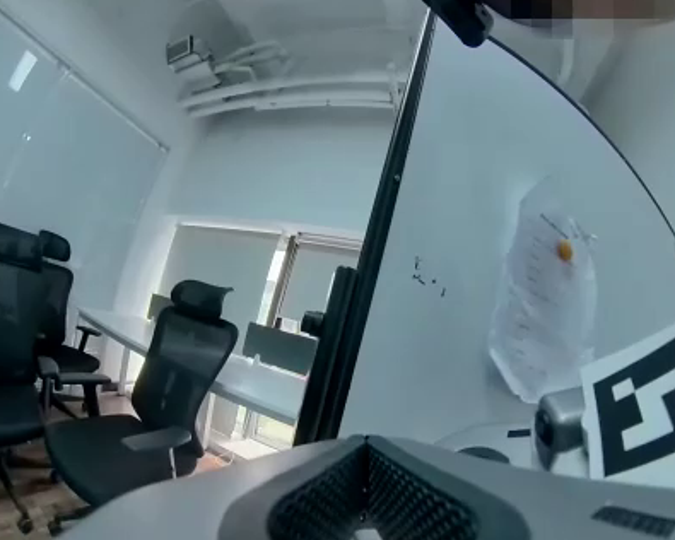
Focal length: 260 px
**Question:** How far is the spot at (547, 455) located from the spot at (434, 358) (inches)? Roughly is fine. Leave out the unit.
**Answer:** 7

**Question:** Where along the depth axis is the spot at (135, 228), counting from the camera (inches)? Roughly is fine. Leave out the unit.
**Answer:** 82

**Question:** Depth comparison between the spot at (440, 217) and the spot at (306, 441): which is farther?
**Answer:** spot at (440, 217)

**Question:** Who is nearer to the camera, the spot at (547, 455) or the spot at (158, 281)?
**Answer:** spot at (547, 455)

**Question:** What's the z-distance of the spot at (434, 358) from the camera (inches)? Roughly is fine. Leave out the unit.
**Answer:** 9

